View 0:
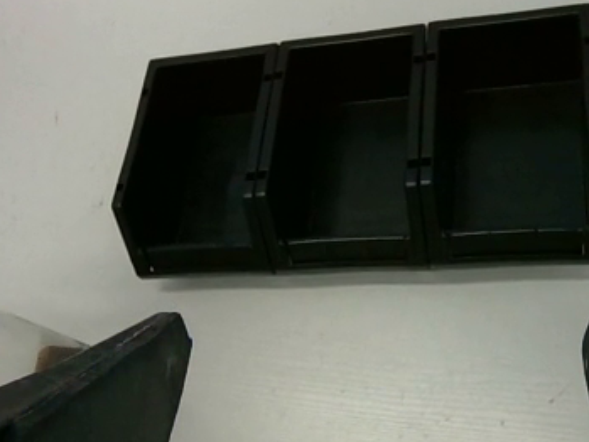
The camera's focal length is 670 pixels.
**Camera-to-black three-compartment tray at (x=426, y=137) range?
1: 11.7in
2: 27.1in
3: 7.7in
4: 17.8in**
4

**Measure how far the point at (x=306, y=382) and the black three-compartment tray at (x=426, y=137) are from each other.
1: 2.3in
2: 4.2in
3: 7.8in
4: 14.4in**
3

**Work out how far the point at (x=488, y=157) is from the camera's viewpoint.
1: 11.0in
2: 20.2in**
2

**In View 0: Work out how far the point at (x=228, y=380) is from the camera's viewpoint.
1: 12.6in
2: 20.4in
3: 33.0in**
2

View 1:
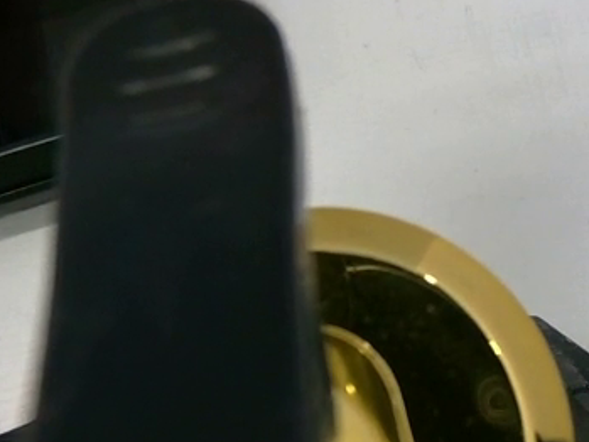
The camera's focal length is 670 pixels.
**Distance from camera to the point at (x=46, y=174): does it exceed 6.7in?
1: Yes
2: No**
1

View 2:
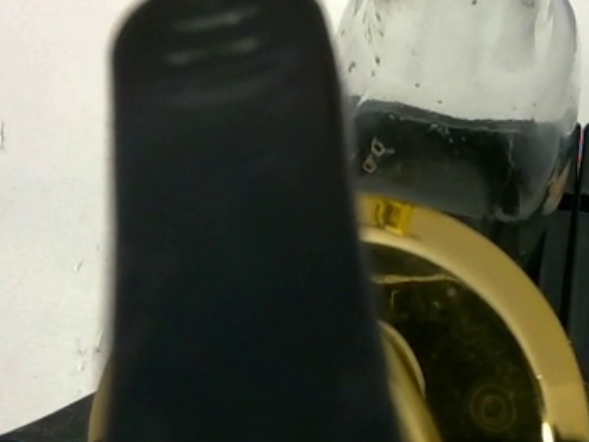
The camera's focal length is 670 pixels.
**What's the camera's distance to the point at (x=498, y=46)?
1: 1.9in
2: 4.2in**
2

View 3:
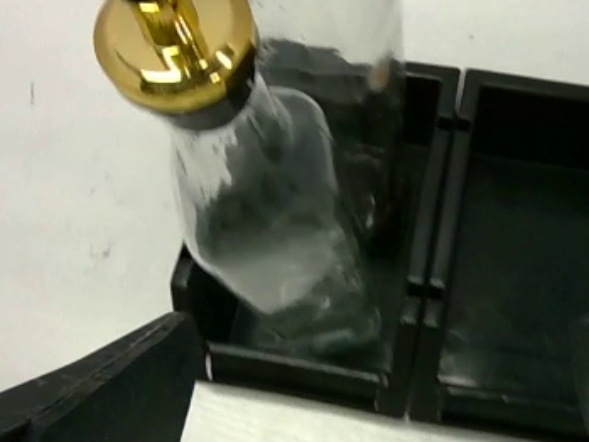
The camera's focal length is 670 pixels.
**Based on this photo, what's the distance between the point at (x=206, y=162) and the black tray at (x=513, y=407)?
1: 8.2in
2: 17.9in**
1

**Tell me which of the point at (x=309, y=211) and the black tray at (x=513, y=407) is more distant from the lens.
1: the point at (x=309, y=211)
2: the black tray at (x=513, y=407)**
2

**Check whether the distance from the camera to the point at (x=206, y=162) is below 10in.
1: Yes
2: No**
1

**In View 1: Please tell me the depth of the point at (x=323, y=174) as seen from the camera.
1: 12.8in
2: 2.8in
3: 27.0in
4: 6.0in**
1

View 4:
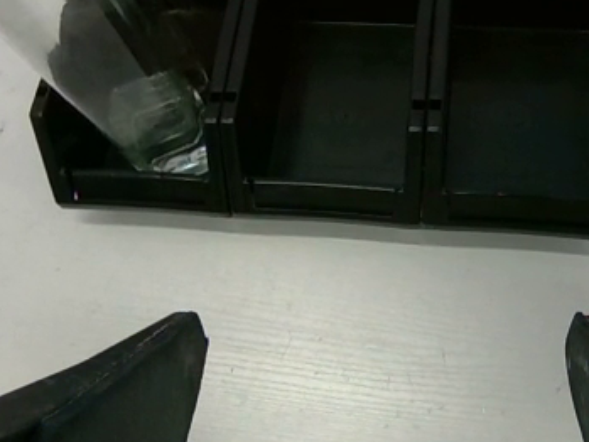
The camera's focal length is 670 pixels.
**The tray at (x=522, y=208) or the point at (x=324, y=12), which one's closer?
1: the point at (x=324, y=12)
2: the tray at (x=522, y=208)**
2

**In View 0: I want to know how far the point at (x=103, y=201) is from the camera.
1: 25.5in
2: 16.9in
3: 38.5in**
1

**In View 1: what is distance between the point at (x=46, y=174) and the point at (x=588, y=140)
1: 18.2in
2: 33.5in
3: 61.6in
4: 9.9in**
4

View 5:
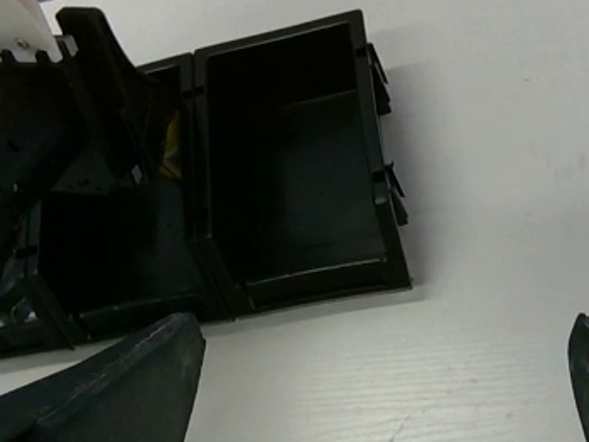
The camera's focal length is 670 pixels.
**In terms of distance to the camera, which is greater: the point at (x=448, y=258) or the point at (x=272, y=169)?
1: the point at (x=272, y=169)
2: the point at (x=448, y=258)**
1

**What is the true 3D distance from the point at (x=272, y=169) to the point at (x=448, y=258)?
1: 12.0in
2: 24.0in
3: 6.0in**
3

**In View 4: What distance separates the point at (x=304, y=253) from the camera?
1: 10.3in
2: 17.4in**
2

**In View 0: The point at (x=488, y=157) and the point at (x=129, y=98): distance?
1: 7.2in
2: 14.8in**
2

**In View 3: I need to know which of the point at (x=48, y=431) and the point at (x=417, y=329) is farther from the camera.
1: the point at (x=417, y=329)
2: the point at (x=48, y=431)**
1

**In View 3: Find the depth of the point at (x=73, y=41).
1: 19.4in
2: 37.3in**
1

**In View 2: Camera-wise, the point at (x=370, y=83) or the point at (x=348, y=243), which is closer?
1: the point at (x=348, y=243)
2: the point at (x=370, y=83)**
1

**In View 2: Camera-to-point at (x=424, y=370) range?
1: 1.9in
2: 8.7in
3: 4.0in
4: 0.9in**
3

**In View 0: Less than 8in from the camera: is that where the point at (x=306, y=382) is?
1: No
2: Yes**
1

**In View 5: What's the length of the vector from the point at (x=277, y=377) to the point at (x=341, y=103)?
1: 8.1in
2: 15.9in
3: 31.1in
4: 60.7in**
1

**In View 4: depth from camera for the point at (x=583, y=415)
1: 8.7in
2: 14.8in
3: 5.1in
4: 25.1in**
3

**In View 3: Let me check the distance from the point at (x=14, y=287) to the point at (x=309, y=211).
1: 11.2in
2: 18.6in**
1

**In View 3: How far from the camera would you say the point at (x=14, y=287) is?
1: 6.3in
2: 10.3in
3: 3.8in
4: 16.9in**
4

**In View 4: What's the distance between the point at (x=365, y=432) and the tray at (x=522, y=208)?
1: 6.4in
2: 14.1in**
1

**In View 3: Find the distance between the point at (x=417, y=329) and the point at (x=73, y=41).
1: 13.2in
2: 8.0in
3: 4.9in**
1

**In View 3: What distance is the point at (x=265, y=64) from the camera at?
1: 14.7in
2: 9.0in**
2

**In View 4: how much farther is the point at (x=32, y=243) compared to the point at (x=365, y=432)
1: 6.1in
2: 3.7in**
2

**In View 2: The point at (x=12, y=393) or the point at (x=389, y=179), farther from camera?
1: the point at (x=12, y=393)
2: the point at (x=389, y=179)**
1

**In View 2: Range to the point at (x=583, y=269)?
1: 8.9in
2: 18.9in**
1

